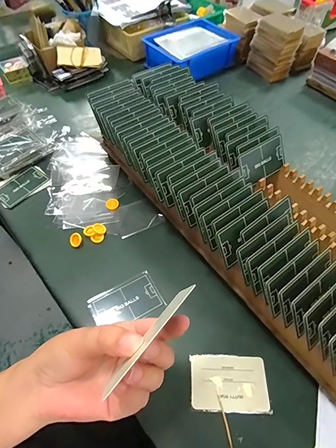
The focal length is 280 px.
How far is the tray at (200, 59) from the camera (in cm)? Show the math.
Opposite edges: (142, 37), (234, 61)
Physical size: about 23.0 cm
Size in the image = sqrt((234 - 142)^2 + (61 - 37)^2) = 95 px
Distance from the camera = focal length * physical size / size in the image = 280 * 23.0 / 95 = 67.8 cm
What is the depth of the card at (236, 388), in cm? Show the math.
Opposite edges: (191, 384), (267, 384)
Physical size: about 8.7 cm
Size in the image = 267 - 191 = 76 px
Distance from the camera = focal length * physical size / size in the image = 280 * 8.7 / 76 = 32.1 cm
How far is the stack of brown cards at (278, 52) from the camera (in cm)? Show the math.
Opposite edges: (292, 17), (268, 82)
Physical size: about 16.1 cm
Size in the image = sqrt((292 - 268)^2 + (82 - 17)^2) = 69 px
Distance from the camera = focal length * physical size / size in the image = 280 * 16.1 / 69 = 65.3 cm
